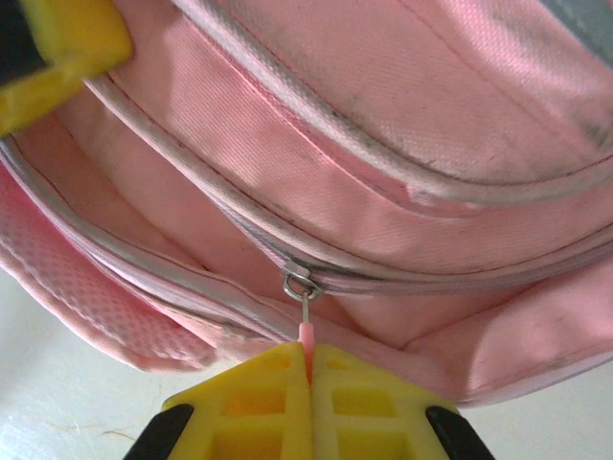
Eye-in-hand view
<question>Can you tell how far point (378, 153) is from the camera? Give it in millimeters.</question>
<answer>106 millimetres.</answer>
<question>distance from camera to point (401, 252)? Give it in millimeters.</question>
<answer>121 millimetres.</answer>
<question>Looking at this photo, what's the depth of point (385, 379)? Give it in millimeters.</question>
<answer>73 millimetres.</answer>
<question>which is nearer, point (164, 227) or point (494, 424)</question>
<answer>Point (164, 227).</answer>
